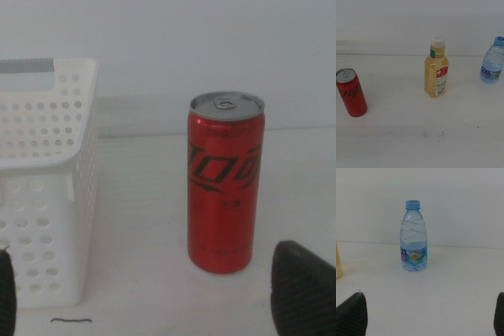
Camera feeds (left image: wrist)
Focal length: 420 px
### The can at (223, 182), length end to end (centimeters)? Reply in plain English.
The estimate for the length of the can at (223, 182) is 15.2 centimeters.

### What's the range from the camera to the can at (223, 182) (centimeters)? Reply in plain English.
The distance between the camera and the can at (223, 182) comes out to 31.0 centimeters.

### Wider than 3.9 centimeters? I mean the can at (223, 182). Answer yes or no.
Yes

